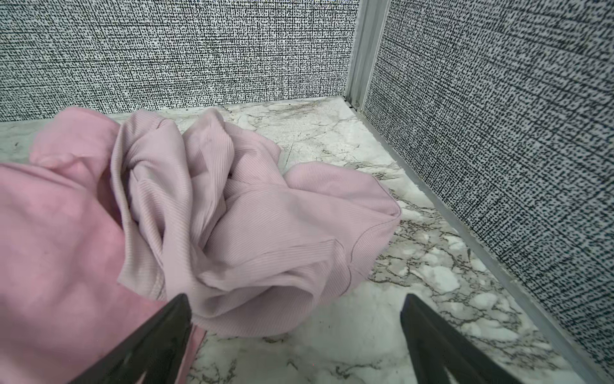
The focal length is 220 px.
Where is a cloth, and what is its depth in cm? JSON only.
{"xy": [248, 237], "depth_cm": 14.8}
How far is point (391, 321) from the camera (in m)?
0.164
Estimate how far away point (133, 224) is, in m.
0.150
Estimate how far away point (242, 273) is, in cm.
12.6
